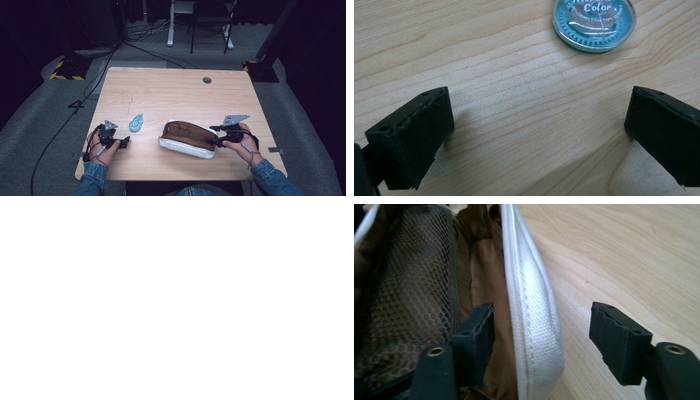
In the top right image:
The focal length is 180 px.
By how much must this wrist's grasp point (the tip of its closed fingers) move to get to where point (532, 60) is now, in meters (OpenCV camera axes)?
(-0.001, -0.019, 0.003)

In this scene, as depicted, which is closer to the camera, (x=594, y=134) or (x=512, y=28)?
(x=594, y=134)

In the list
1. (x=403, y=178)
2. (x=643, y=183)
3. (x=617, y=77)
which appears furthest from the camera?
(x=617, y=77)

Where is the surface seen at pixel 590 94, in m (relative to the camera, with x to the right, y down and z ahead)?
(0.036, -0.002, 0.102)

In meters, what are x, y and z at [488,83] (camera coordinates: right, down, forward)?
(-0.023, -0.008, 0.104)

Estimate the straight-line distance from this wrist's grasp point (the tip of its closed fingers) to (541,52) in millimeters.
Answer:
25

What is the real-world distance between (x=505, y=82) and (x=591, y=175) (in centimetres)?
6.7

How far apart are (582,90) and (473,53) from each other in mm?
71

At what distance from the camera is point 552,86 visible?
10.4cm

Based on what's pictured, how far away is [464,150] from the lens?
90 millimetres

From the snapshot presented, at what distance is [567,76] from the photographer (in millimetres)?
107

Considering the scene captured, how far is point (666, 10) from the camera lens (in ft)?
0.421

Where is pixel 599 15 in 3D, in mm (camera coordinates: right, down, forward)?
(43, -50, 106)

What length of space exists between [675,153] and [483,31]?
0.118 metres

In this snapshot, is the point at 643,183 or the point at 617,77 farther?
the point at 617,77

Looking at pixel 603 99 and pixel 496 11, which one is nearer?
pixel 603 99

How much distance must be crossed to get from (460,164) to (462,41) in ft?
0.249

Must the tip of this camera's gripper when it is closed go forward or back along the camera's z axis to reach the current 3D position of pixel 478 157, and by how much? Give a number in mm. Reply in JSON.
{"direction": "back", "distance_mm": 19}

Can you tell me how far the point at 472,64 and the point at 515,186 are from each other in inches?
2.86

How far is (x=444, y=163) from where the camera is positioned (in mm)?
87

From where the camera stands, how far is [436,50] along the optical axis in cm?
11.2

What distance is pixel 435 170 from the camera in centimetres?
8.6

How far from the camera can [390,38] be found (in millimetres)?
115

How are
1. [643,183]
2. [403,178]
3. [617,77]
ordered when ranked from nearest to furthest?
[403,178], [643,183], [617,77]

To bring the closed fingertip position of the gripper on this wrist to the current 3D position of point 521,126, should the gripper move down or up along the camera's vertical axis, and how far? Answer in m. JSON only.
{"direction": "down", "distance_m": 0.020}

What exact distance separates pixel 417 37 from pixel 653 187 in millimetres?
160

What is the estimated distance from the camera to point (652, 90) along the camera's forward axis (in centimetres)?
7.6
